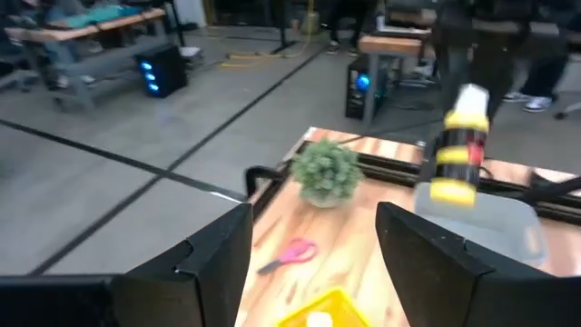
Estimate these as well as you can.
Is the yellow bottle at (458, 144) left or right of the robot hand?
right
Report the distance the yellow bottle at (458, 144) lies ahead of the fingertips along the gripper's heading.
13.2 cm
